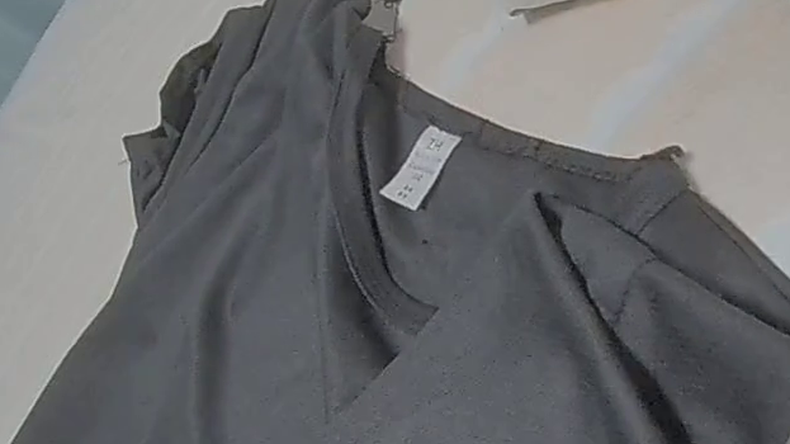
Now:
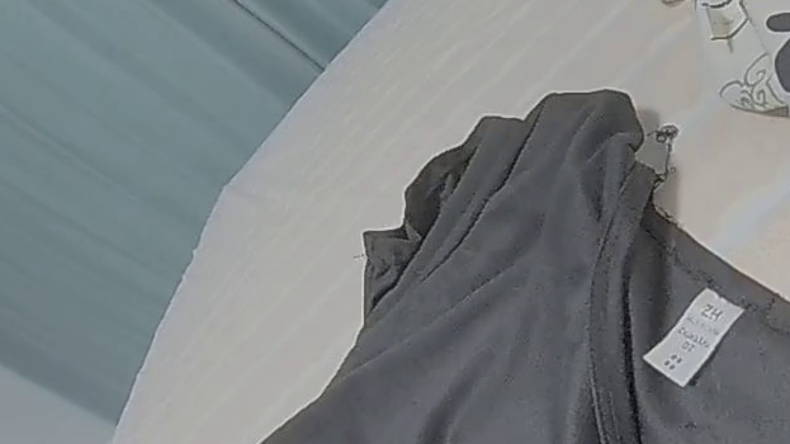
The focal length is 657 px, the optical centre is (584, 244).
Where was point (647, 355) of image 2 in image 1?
[383, 191]
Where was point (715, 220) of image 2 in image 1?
[437, 67]
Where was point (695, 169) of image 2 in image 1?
[419, 27]
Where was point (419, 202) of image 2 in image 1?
[174, 100]
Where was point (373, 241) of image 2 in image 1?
[134, 145]
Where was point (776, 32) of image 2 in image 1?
out of view
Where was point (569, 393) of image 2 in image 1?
[320, 234]
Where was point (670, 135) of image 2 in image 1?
[396, 0]
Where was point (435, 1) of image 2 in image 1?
out of view
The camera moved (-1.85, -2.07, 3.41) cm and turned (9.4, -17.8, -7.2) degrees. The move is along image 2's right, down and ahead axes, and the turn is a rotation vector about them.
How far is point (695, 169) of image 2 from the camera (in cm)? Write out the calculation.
Same point in image 1: (419, 27)
Lens distortion: too large to triangulate
Depth ≈ 26.4 cm
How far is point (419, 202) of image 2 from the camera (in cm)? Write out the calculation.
Same point in image 1: (174, 100)
Lens distortion: too large to triangulate
Depth ≈ 39.7 cm
